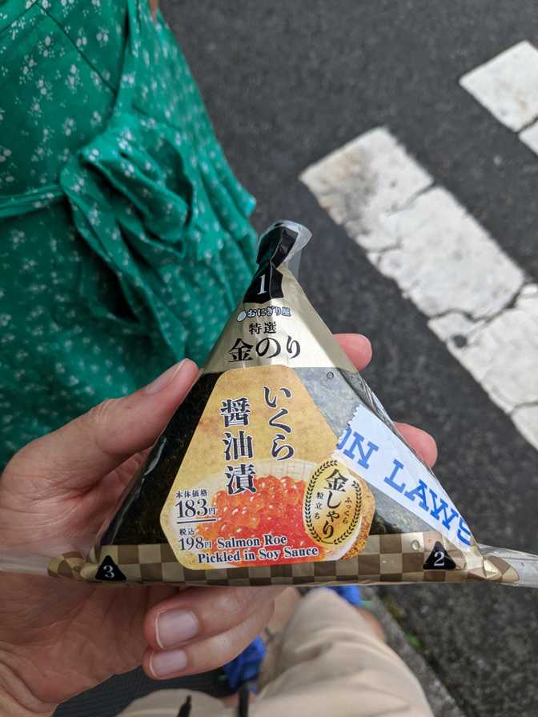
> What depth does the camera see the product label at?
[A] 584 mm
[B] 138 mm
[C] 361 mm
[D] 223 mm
D
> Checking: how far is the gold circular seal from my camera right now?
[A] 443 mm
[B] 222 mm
B
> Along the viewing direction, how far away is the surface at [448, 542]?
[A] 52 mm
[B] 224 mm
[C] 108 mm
B
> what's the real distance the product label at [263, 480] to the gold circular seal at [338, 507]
19 mm.
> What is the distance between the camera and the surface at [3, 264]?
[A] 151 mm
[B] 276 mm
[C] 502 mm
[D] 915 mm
B
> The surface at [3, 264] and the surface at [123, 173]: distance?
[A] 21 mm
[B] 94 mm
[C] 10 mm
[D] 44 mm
D
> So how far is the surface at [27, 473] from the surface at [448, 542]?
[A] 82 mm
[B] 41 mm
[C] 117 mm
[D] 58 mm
C
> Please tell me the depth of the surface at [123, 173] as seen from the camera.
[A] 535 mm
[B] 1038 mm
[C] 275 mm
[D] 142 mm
C
